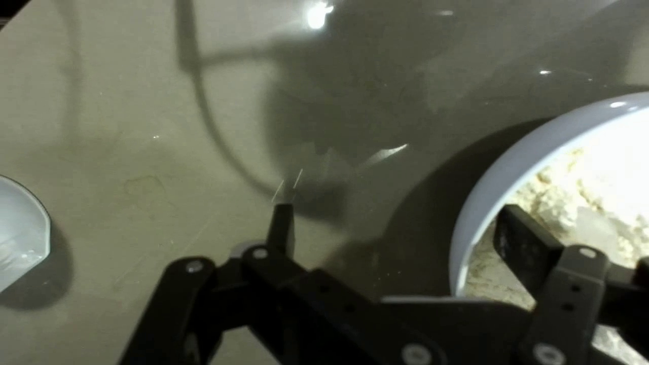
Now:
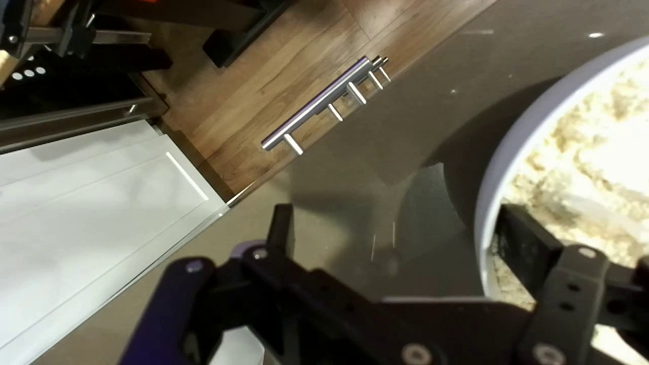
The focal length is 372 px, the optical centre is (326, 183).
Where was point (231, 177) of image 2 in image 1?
hidden
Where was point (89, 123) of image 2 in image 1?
out of view
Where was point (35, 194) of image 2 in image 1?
out of view
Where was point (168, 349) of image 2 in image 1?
on the gripper
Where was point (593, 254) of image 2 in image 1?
on the gripper
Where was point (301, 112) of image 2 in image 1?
out of view
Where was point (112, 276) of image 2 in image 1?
out of view
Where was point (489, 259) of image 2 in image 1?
moved
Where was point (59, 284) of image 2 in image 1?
out of view
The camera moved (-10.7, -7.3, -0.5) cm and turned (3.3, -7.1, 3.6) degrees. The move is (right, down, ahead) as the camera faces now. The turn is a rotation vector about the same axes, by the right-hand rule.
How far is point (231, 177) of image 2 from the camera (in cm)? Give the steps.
Match in image 1: hidden, so can't triangulate
Depth by eye ≈ 129.3 cm
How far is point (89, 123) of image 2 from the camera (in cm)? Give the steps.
Match in image 1: out of view, so can't triangulate
Depth by eye ≈ 94.4 cm
